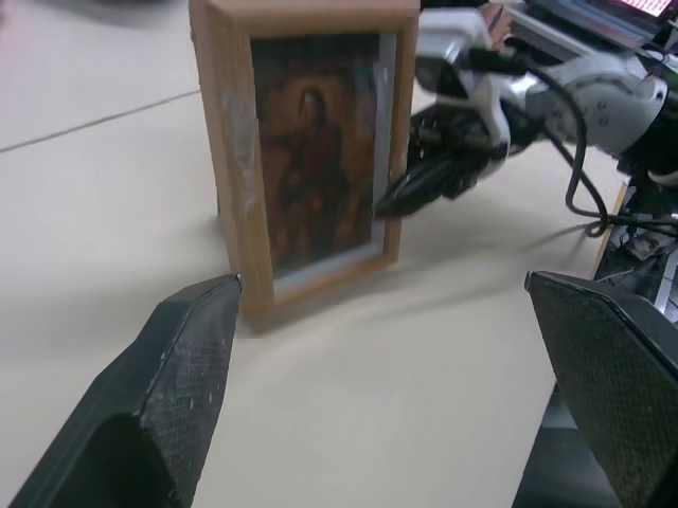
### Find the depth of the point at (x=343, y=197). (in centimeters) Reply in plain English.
The estimated depth of the point at (x=343, y=197) from the camera is 24 centimeters.

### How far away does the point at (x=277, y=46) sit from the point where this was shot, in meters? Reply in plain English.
The point at (x=277, y=46) has a depth from the camera of 0.18 meters.

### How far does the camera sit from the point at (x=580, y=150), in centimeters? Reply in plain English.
The point at (x=580, y=150) has a depth from the camera of 29 centimeters.

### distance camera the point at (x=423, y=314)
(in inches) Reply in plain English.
From the viewpoint of this photo, the point at (x=423, y=314) is 11 inches away.

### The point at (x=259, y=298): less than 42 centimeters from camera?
yes

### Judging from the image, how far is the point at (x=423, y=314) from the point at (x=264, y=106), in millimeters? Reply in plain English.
The vector from the point at (x=423, y=314) to the point at (x=264, y=106) has a length of 166 millimeters.

